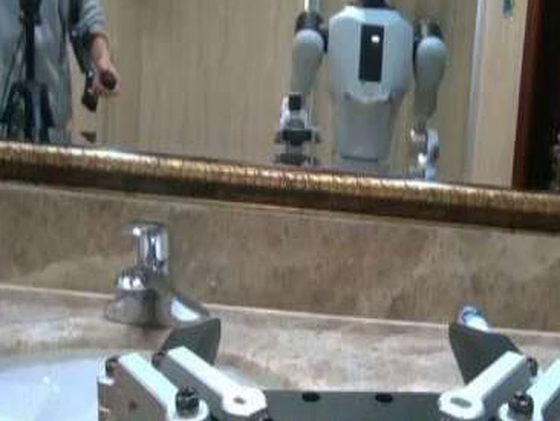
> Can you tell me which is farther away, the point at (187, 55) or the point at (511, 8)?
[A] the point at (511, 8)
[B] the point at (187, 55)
B
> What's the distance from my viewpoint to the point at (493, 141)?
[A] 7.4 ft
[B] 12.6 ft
A
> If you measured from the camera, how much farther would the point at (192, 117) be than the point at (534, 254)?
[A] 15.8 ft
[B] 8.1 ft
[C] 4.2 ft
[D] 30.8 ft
B
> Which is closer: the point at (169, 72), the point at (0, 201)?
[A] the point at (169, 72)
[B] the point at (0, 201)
B
